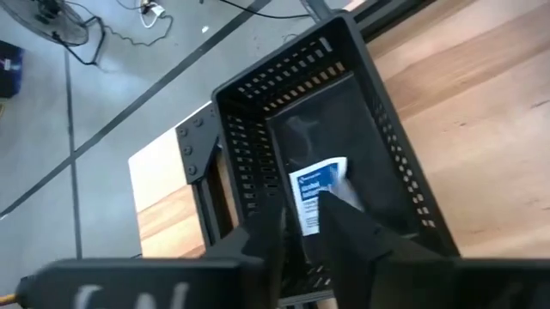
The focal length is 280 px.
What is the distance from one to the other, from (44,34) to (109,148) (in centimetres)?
90.8

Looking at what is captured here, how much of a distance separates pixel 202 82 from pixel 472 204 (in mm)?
1524

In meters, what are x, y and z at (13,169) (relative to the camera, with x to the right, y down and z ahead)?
(-2.596, 0.124, 2.708)

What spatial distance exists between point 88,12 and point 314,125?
2910mm

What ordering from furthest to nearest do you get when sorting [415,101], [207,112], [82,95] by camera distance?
[82,95]
[207,112]
[415,101]

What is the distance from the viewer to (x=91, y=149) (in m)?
2.023

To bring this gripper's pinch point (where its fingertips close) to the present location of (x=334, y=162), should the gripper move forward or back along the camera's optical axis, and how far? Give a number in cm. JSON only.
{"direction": "forward", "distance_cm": 8.6}

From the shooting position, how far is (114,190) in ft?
5.903

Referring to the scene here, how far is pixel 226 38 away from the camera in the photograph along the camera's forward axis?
147.9cm

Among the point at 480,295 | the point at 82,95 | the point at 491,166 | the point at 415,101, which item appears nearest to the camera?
the point at 480,295

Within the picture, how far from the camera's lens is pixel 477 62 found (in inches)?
6.78

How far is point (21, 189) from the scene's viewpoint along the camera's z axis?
2.540 metres

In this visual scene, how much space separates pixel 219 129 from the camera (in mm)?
200

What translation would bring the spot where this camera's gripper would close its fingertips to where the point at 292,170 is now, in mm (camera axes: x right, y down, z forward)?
(2, -8, 114)

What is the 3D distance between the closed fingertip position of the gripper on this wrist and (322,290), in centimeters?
6.8

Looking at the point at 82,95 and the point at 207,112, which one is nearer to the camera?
the point at 207,112

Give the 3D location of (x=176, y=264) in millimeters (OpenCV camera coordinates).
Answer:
(-12, 13, 34)

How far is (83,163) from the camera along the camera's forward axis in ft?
6.732

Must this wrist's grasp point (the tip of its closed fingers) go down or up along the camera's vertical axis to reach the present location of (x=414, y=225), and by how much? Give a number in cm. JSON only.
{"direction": "down", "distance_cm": 2.4}

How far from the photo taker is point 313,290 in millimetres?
154

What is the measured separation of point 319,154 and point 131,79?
203.0 centimetres

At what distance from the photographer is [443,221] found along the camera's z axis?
12.7 cm

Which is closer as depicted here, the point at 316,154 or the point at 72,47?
the point at 316,154

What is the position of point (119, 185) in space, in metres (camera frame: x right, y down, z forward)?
(-1.021, 0.186, 1.783)

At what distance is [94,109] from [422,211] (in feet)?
8.088

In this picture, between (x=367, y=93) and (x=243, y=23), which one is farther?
(x=243, y=23)

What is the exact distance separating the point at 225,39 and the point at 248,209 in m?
1.472
